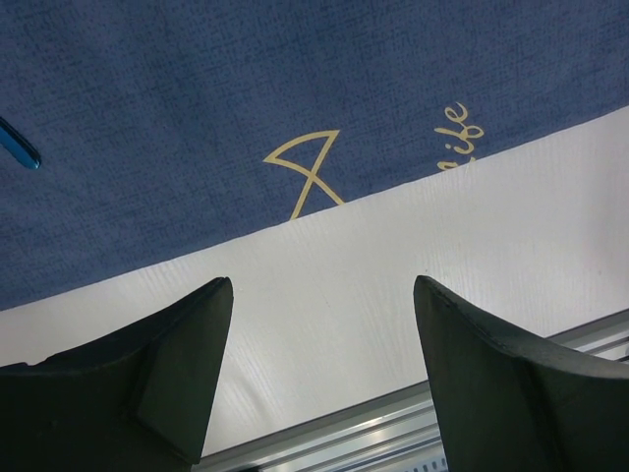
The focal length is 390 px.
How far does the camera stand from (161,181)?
23.5 cm

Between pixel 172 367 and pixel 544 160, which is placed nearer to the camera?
pixel 172 367

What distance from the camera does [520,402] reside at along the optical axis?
0.222ft

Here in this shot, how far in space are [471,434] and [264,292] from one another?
0.699ft

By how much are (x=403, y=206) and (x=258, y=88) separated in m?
0.125

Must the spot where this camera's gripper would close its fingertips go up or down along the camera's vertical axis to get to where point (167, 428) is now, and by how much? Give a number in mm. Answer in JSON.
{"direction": "down", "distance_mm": 25}

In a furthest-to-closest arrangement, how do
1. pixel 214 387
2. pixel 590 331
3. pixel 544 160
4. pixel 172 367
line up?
pixel 590 331 → pixel 544 160 → pixel 214 387 → pixel 172 367

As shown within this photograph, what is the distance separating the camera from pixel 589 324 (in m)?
0.368

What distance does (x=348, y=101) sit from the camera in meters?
0.230

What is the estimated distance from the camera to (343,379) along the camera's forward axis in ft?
1.144

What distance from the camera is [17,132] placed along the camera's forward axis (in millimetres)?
210

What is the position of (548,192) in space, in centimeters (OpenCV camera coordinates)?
(17.3, -3.4, 28.8)

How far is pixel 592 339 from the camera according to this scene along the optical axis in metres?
0.378

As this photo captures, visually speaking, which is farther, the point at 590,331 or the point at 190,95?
the point at 590,331

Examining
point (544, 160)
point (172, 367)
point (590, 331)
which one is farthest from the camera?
point (590, 331)

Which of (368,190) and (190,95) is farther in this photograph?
(368,190)

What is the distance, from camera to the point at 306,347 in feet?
1.061

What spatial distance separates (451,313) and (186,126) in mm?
184

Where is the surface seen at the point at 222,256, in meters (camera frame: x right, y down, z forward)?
(-0.068, 0.014, 0.268)

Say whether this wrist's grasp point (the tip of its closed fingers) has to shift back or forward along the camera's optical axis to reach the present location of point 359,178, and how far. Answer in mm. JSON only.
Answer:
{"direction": "forward", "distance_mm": 105}

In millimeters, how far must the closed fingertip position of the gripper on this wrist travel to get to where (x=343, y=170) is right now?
120

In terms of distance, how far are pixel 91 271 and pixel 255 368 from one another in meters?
0.150

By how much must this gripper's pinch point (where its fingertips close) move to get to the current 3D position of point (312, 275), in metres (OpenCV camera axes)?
(-0.007, 0.010, 0.140)

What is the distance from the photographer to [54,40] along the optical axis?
0.191m

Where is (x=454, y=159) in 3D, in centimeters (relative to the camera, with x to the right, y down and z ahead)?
(9.0, -5.1, 25.6)

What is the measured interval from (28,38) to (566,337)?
473 mm

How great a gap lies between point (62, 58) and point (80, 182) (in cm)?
6.8
